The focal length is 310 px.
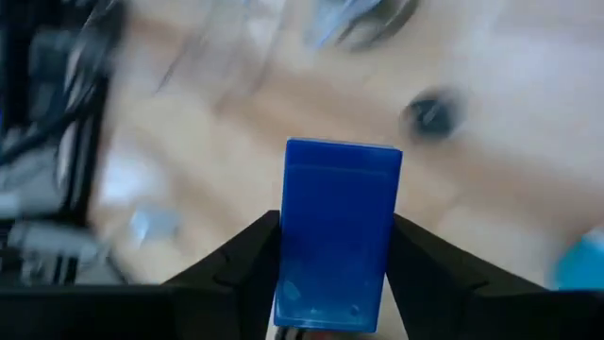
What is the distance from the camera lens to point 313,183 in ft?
0.30

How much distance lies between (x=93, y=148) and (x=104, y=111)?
0.239 feet

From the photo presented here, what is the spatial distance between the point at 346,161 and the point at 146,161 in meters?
0.43

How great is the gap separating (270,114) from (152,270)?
30.8 centimetres

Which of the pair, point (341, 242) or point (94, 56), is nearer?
point (341, 242)

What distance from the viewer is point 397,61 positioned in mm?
236

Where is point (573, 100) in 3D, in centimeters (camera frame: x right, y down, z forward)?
(15.9, -4.2, 17.9)

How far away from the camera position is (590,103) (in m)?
0.18

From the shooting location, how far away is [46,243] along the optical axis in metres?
0.59

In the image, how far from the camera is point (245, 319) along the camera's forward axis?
0.07 meters

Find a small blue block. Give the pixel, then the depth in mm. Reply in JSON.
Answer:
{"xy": [341, 231], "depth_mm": 93}

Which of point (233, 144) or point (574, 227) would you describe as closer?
point (574, 227)

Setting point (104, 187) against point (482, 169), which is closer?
point (482, 169)

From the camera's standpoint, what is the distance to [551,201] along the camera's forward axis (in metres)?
0.19

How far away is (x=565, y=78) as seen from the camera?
0.594 ft

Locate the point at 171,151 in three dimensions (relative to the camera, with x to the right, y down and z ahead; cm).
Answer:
(-17.7, -2.7, 41.4)

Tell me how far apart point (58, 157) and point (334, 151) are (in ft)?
2.28

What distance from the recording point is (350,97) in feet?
0.85
